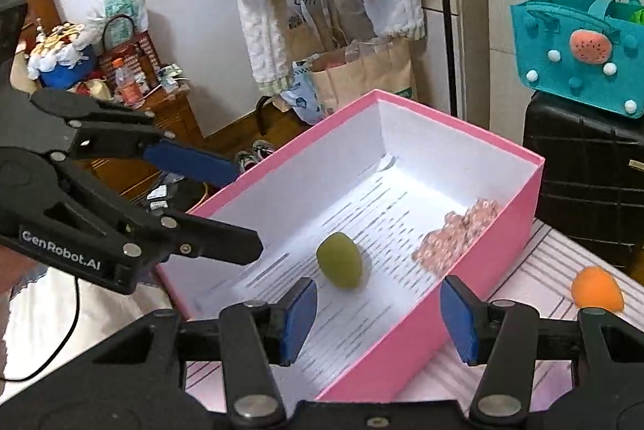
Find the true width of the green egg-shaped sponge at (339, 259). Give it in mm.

Somewhere near 56 millimeters.

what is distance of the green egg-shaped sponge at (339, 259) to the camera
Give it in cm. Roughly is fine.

It's 39 centimeters away.

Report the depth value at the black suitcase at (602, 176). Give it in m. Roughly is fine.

Approximately 0.79 meters.

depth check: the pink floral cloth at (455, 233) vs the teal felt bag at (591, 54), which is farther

The teal felt bag is further away.

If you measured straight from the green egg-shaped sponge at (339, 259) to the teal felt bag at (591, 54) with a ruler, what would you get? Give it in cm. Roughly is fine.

61 centimeters

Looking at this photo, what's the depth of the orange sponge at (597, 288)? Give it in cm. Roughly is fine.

About 32 centimeters from the camera.

